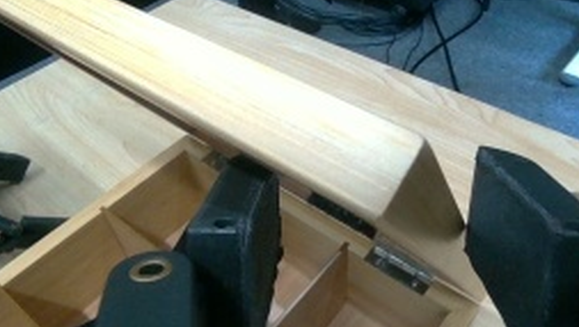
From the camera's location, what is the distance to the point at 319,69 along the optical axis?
21.27 inches

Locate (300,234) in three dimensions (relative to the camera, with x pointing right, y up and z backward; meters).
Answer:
(0.008, -0.045, -0.316)

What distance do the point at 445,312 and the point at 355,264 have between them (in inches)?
2.29

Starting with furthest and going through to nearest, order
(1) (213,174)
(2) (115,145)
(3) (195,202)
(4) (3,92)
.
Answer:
(4) (3,92), (2) (115,145), (3) (195,202), (1) (213,174)

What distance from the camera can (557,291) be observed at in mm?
70

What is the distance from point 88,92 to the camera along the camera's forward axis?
53.9 cm

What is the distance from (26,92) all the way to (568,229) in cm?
58.0

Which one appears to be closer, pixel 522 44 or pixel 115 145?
pixel 115 145

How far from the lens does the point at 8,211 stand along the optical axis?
431 mm

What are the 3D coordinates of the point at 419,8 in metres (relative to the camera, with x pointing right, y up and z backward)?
(0.441, 0.525, -1.648)

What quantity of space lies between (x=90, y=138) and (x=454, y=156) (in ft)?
1.114

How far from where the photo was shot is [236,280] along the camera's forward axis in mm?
72

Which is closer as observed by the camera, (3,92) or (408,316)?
(408,316)

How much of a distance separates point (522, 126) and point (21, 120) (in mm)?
489

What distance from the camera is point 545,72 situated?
1491 mm

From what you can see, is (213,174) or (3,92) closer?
(213,174)

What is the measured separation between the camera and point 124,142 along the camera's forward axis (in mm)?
480

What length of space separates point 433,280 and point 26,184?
36.2 centimetres

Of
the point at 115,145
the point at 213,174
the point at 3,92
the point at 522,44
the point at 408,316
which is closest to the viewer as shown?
the point at 408,316

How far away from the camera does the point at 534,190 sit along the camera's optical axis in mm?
79

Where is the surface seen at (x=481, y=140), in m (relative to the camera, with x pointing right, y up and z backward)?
(0.177, 0.021, -0.445)

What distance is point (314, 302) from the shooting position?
0.938ft

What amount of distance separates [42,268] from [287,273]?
0.502ft
